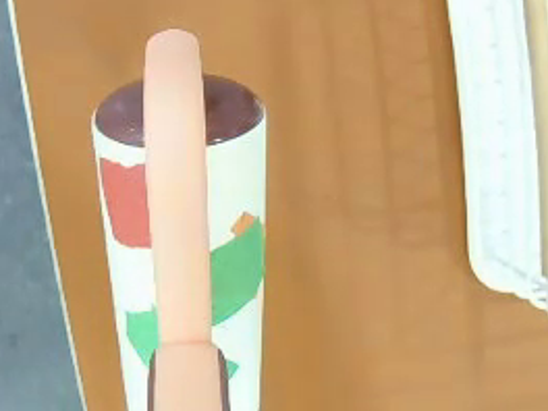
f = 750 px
Give me the range from the camera to the lint roller seen at (183, 264).
Answer: 0.14m.
Is the camera more than 1m away from pixel (81, 310)? Return a boolean.
Answer: False
What is the distance between the camera and pixel (432, 306)?
Answer: 0.54m.
Tell me the distance from the viewpoint to pixel (347, 21).
Answer: 0.51m.
Let me check the distance from pixel (432, 306) to the lint roller seen at (183, 264).
Answer: 0.42m.
Please give distance of pixel (441, 65) from pixel (347, 21).
Answer: 0.07m.
